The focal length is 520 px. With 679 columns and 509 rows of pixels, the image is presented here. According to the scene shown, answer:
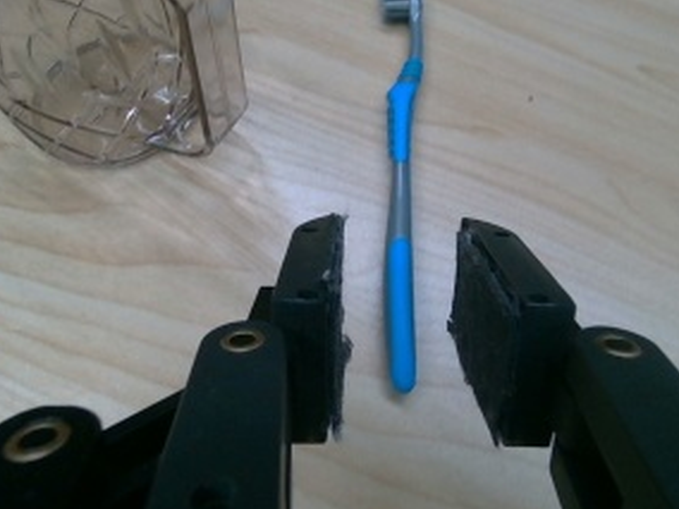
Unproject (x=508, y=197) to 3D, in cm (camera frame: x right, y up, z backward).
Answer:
(6.3, 2.1, -19.0)

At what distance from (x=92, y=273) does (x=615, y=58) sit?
0.226m

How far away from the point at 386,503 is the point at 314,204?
0.332 feet

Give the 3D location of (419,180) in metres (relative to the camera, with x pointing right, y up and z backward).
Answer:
(0.030, 0.028, -0.193)

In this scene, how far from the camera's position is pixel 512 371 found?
0.076 m

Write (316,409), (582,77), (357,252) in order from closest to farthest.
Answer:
(316,409) < (357,252) < (582,77)

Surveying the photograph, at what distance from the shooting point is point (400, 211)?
7.07 inches

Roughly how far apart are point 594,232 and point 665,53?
0.100m

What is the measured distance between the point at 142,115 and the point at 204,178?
0.030 metres

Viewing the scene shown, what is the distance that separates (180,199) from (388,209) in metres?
0.076

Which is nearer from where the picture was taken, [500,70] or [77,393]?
[77,393]

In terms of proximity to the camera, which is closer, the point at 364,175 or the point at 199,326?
the point at 199,326

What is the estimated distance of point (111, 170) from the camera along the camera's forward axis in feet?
0.650

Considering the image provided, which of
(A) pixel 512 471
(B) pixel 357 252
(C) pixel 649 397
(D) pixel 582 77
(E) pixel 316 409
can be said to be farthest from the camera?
(D) pixel 582 77

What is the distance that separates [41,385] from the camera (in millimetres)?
166

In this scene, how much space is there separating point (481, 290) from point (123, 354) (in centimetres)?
12.7

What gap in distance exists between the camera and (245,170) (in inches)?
7.74

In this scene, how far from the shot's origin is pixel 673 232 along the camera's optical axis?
7.19 inches

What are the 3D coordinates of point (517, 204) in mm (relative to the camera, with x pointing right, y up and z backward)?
(66, 19, -189)

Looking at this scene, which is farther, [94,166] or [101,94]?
[94,166]

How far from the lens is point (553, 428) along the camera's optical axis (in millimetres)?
77

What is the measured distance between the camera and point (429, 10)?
230mm

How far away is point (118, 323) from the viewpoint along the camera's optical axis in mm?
174
